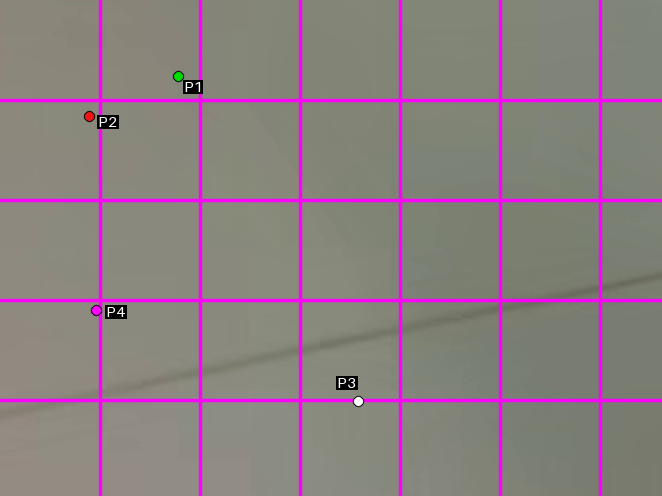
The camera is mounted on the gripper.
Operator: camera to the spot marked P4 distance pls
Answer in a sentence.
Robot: I'd say 35.5 centimeters.
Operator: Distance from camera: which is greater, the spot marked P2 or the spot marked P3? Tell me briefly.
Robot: The spot marked P2, I'd say.
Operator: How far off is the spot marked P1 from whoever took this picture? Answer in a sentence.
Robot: I'd estimate 41.7 centimeters.
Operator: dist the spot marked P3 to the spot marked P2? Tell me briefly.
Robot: Just about 12.3 centimeters.
